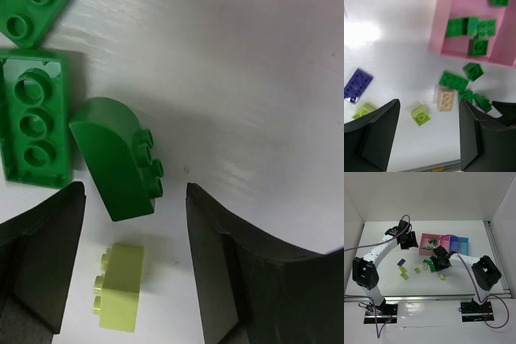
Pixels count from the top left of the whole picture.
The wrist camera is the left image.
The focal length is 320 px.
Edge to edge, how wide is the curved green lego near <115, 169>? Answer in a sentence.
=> The width of the curved green lego near <115, 169> is 31 millimetres.
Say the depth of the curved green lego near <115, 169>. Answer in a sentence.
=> Looking through the camera, the curved green lego near <115, 169> is about 124 millimetres away.
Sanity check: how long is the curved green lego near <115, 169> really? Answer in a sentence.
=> Along its longest axis, the curved green lego near <115, 169> measures 55 millimetres.
